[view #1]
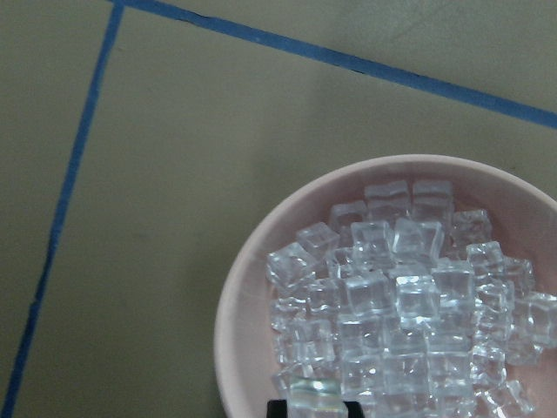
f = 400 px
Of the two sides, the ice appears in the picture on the right.
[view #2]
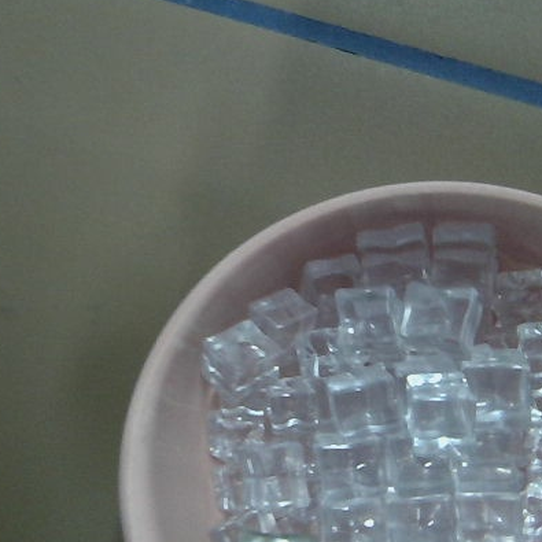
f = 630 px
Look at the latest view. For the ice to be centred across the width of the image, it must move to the left.
